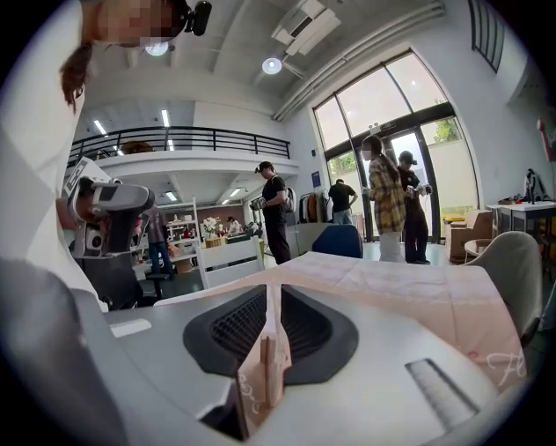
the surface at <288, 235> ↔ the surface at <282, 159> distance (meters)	2.46
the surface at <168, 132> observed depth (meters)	2.49
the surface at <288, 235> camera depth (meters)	3.94
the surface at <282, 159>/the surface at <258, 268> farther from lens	surface at <282, 159>
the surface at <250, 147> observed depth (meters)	3.86
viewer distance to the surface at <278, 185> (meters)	1.73
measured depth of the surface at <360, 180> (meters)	3.04
